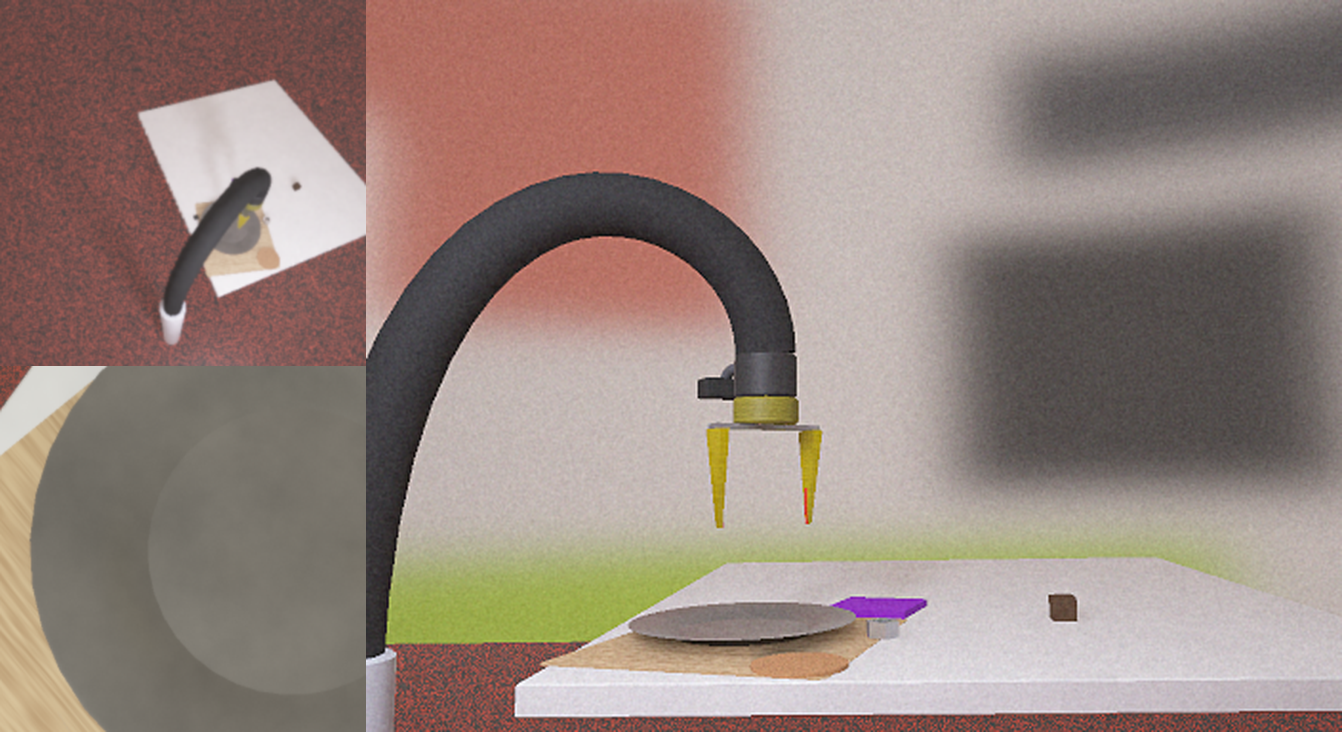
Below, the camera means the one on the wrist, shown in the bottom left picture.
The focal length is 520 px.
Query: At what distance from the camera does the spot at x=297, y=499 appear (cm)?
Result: About 25.2 cm from the camera.
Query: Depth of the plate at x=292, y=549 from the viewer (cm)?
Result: Around 25.6 cm.
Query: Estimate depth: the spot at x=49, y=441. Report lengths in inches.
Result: About 10.9 in from the camera.
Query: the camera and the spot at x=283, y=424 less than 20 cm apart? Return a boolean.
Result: false
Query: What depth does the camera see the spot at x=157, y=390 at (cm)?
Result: Roughly 25.1 cm from the viewpoint.
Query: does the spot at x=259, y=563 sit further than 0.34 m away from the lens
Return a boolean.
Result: false
